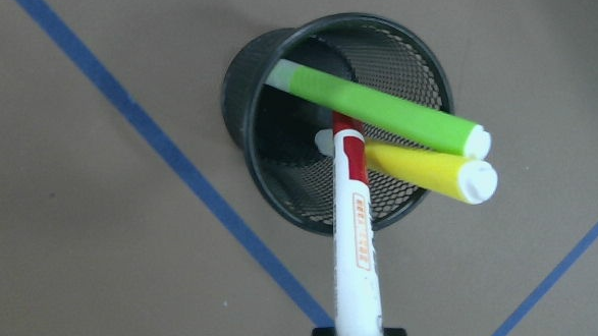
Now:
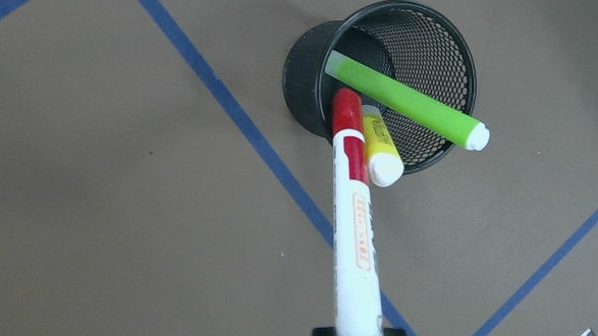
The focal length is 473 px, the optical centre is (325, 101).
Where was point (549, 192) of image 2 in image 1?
[540, 212]
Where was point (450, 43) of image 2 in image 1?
[416, 57]
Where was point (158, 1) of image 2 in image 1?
[51, 8]
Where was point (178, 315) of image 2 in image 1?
out of view
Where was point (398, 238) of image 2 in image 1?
hidden
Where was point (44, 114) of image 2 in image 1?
out of view
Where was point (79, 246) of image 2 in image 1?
out of view
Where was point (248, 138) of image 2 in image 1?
[176, 172]
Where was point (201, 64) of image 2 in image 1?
[111, 85]
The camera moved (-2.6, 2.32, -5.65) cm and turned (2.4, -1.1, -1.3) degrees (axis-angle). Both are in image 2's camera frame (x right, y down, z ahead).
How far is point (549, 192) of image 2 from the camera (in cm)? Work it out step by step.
Same point in image 1: (540, 212)
Lens distortion: small
Without the rotation = (540, 212) rotated by (-2.4, 1.1, 1.3) degrees = (551, 239)
Shift in y = 239 - 192 = 47 px
Pixels from centre = 239 - 101 = 138 px
Depth = (focal length * move down - pixels from centre * move ahead) / shift = (473 * 2.32 - 138 * (-5.65)) / 47 = (1097.36 - (-779.7)) / 47 = 1877.06 / 47 = 39.9 cm
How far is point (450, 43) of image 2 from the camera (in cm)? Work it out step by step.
Same point in image 1: (416, 57)
Lens distortion: small
Without the rotation = (416, 57) rotated by (-2.4, 1.1, 1.3) degrees = (426, 79)
Shift in y = 79 - 43 = 36 px
Pixels from centre = 79 - 101 = -22 px
Depth = (focal length * move down - pixels from centre * move ahead) / shift = (473 * 2.32 - (-22) * (-5.65)) / 36 = (1097.36 - 124.3) / 36 = 973.06 / 36 = 27.0 cm
